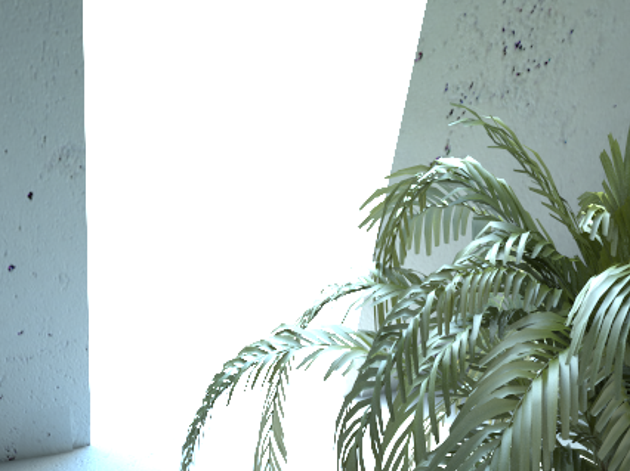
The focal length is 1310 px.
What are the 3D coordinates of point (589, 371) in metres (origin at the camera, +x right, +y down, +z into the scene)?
(0.32, 0.16, 1.59)

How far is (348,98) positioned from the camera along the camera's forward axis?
3.03 meters

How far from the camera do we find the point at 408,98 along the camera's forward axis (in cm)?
270

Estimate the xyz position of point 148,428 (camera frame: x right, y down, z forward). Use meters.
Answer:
(-0.42, 0.49, 3.31)

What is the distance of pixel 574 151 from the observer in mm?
2994

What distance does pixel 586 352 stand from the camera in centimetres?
150

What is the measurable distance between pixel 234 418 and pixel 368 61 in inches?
40.3

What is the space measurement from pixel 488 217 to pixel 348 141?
1216 millimetres

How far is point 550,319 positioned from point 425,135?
3.74 feet

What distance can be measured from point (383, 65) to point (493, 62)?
23 cm

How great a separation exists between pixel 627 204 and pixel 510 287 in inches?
7.2

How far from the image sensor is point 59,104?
7.93ft

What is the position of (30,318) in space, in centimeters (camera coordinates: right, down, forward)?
(-62, 18, 282)

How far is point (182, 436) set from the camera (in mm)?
3244

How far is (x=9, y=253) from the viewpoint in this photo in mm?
2657

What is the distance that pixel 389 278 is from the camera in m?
2.00

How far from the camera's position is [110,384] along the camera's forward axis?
3.54 meters
